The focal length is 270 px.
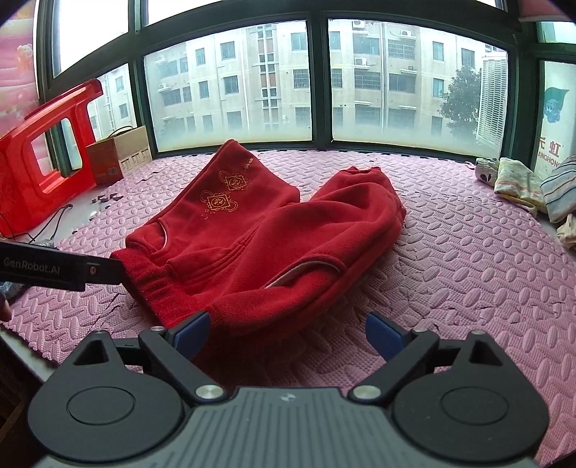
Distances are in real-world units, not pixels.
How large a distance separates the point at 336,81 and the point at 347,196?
1.647ft

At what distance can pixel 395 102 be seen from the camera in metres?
0.62

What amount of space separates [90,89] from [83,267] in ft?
2.99

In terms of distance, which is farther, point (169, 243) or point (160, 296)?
point (169, 243)

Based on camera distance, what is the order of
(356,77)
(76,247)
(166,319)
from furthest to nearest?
(356,77) → (76,247) → (166,319)

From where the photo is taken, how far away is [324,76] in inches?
23.41

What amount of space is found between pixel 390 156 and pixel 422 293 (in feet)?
1.69

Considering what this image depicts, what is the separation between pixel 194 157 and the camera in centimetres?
72.3

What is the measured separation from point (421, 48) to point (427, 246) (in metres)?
0.61

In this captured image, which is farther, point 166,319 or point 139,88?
point 139,88

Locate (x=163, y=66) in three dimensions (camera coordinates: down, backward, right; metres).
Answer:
(-0.598, -0.655, -0.404)

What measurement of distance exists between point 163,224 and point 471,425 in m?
0.34

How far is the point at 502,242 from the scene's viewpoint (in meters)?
0.28

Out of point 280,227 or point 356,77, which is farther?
point 356,77

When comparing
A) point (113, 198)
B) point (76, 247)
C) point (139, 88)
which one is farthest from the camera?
point (139, 88)

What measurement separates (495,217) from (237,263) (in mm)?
406

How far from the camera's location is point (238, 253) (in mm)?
264

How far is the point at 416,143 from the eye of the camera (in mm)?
669

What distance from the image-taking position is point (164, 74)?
2.200ft

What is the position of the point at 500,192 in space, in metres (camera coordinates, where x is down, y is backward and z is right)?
(-0.114, -0.400, 0.425)

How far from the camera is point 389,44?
520mm

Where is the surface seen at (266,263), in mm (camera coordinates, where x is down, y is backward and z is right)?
(12, -233, -18)

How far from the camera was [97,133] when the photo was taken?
2.623 ft
